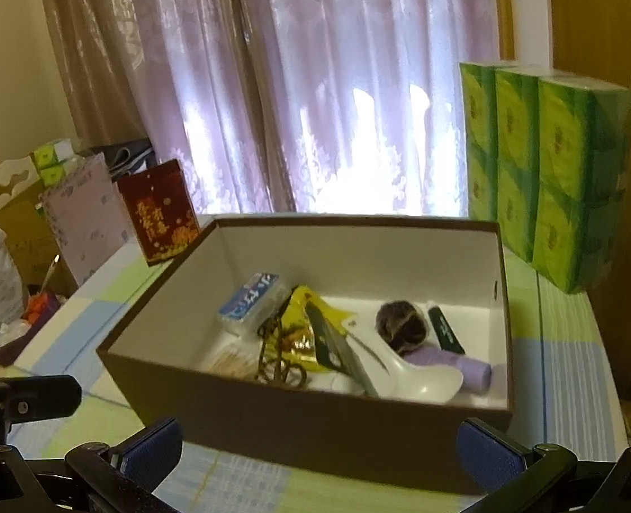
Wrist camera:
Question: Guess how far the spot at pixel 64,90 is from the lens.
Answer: 1690 mm.

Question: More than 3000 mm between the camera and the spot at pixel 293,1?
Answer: Nope.

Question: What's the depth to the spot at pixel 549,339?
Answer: 413 mm.

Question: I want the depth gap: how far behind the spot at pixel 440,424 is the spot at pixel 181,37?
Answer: 1173 mm.

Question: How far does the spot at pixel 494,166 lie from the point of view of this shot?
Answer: 553 mm.

